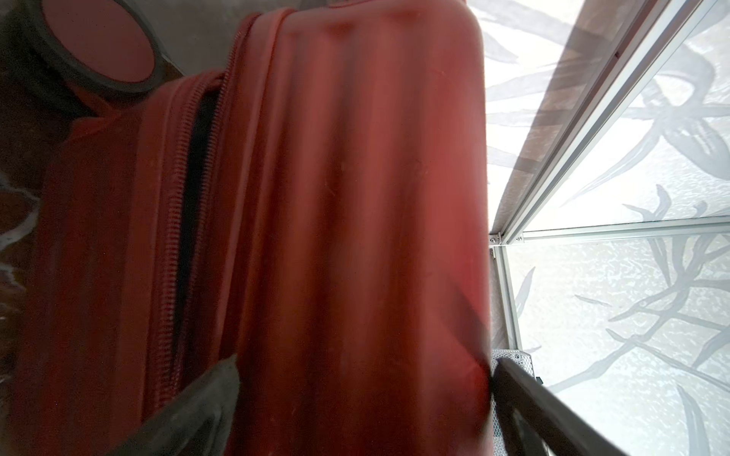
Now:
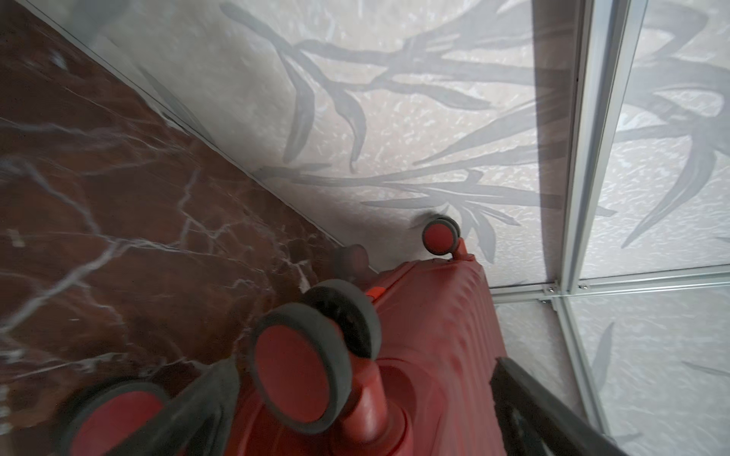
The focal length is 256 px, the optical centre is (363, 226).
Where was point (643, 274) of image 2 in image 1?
[563, 229]
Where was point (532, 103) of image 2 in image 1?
[554, 65]
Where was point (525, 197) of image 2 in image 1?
[505, 159]
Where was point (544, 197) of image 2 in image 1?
[520, 160]
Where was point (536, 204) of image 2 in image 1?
[511, 166]
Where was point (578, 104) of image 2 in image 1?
[606, 77]
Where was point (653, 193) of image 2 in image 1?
[601, 166]
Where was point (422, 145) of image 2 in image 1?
hidden
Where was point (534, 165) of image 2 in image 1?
[526, 130]
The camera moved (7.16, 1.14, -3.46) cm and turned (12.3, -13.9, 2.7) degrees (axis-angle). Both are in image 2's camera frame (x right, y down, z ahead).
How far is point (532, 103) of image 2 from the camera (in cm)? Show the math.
Same point in image 1: (554, 65)
Lens distortion: small, but non-square pixels can throw off triangulation
Estimated depth ≈ 27.0 cm
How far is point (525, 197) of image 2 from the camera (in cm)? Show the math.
Same point in image 1: (505, 159)
Lens distortion: small
Without the rotation = (505, 159) rotated by (-12.3, 13.9, -2.7) degrees = (590, 200)
Disparity in x = 590 − 525 = 65 px
Pixels from centre = 590 − 363 = 227 px
Depth = (focal length × move right − pixels from centre × move ahead) / disparity = (256 × 7.16 − 227 × (-3.46)) / 65 = (1832.96 − (-785.42)) / 65 = 2618.38 / 65 = 40.3 cm
